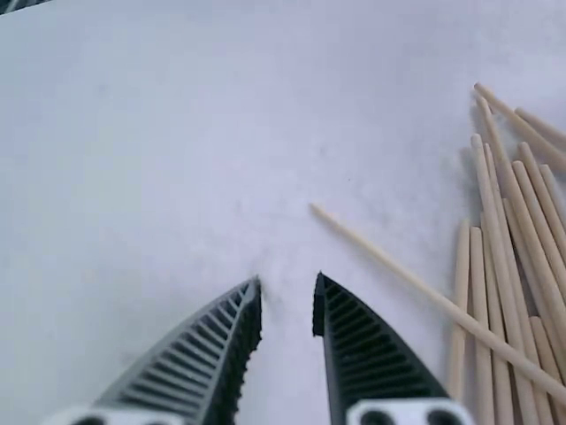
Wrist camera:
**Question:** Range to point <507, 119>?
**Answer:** 20.6 cm

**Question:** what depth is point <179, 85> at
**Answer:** 26.7 cm

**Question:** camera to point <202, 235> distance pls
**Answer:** 21.7 cm

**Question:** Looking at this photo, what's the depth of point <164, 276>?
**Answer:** 21.2 cm

